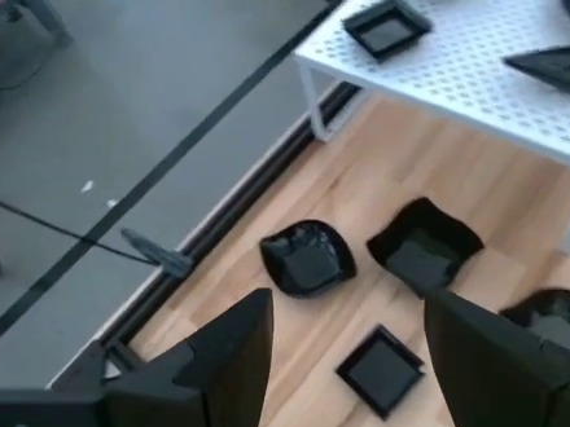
Let's figure out how wide the small square plate is. [cm]
=> 5.8cm
distance from camera to the small square plate? [cm]
=> 37.7cm
